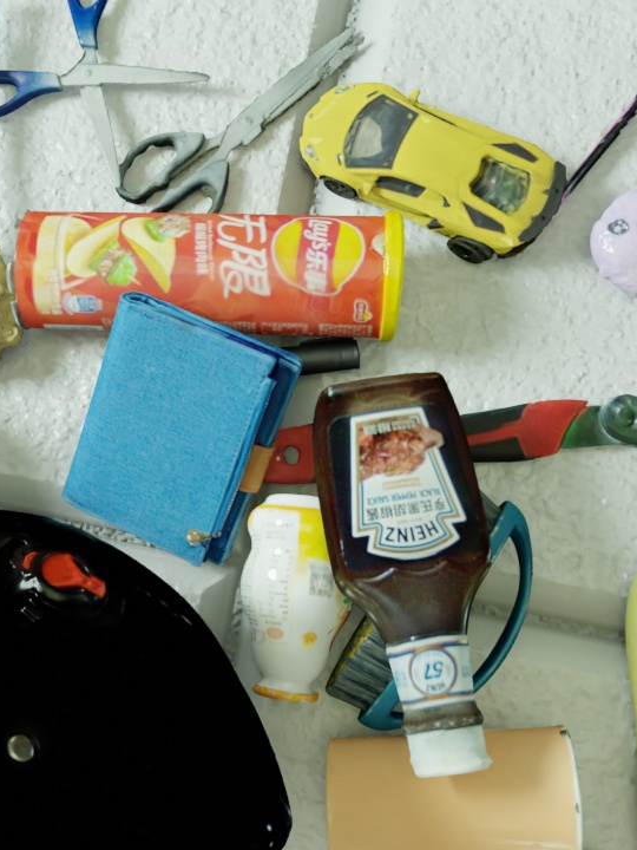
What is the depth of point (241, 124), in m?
0.645
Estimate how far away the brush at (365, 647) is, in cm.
58.1
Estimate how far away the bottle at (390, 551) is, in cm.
53.8
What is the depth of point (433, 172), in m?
0.603
